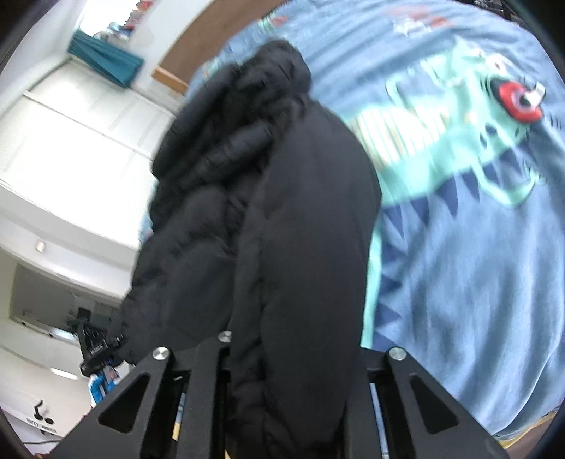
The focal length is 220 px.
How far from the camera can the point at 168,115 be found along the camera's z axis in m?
1.739

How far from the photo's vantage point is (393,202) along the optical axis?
0.520 ft

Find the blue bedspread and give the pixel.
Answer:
(469, 254)

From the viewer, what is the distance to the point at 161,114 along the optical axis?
1.662m

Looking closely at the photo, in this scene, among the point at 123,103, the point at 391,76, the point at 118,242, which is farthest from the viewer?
the point at 123,103

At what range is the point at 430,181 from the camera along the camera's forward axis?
0.141 m

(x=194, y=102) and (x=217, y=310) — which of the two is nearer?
(x=217, y=310)

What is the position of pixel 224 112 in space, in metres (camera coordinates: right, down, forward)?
(-0.092, -0.208, 0.307)

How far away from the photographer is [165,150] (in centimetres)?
31.3

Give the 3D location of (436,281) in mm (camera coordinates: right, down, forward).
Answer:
(105, 29, 117)

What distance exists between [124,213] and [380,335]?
147.3 centimetres

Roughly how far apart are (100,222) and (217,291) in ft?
4.206

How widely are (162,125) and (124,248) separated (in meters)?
1.247

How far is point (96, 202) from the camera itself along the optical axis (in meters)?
0.976

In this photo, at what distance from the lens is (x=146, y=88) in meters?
1.475

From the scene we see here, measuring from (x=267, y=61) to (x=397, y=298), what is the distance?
0.346 metres

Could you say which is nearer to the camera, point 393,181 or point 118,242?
point 393,181

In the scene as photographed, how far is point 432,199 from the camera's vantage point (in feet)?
0.448
